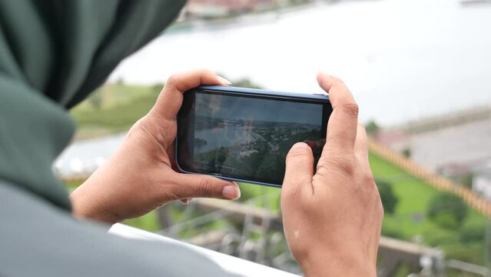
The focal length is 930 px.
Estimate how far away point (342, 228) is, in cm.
70.4
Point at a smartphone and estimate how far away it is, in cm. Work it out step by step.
Position in the image: (247, 131)
Edges: (177, 139), (326, 122)
Apparent size = sqrt((326 - 177)^2 + (139 - 122)^2) = 150 px
Real size: about 13.8 cm
Depth = focal length * real size / apparent size = 930 * 13.8 / 150 = 85.6 cm
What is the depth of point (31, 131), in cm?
55.4
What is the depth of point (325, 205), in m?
0.705
